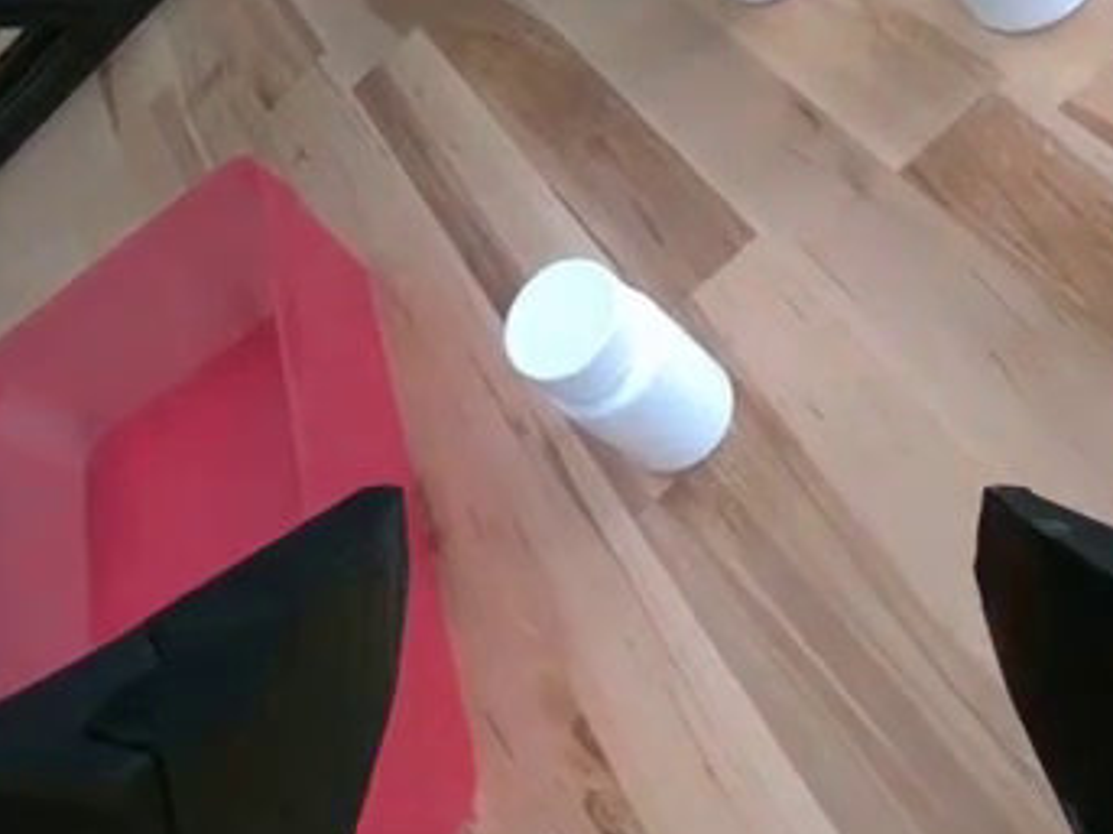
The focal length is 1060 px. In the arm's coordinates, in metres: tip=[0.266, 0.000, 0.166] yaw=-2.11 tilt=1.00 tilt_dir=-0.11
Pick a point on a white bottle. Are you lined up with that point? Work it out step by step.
White bottle: pixel (624, 371)
Where the gripper would land if lowered vertically: (1078, 753)
Gap right in the picture ≈ -0.083 m
Gap up in the picture ≈ 0.094 m
Picture right, in the arm's axes = (cos(yaw), sin(yaw)) = (cos(-2.11), sin(-2.11)) = (-0.513, -0.858)
Picture up, in the arm's axes = (-sin(yaw), cos(yaw)) = (0.858, -0.513)
Move = gap right × picture right + gap up × picture up = -0.083 × (-0.513, -0.858) + 0.094 × (0.858, -0.513) = (0.123, 0.023) m
Goal = tip + move = (0.266, 0.000) + (0.123, 0.023) = (0.389, 0.023) m
Length of the move = √(0.123² + 0.023²) = 0.125 m
Lined up (within 0.02 m)? 0.125 ≥ 0.02, so no
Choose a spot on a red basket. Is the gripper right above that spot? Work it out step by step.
Red basket: pixel (170, 420)
Where the gripper would land if lowered vertically: (1078, 753)
Gap right in the picture ≈ -0.342 m
Gap up in the picture ≈ 0.161 m
Picture right, in the arm's axes = (cos(yaw), sin(yaw)) = (cos(-2.11), sin(-2.11)) = (-0.513, -0.858)
Picture up, in the arm's axes = (-sin(yaw), cos(yaw)) = (0.858, -0.513)
Move = gap right × picture right + gap up × picture up = -0.342 × (-0.513, -0.858) + 0.161 × (0.858, -0.513) = (0.314, 0.211) m
Goal = tip + move = (0.266, 0.000) + (0.314, 0.211) = (0.580, 0.211) m
Length of the move = √(0.314² + 0.211²) = 0.378 m
Lined up (within 0.02 m)? 0.378 ≥ 0.02, so no
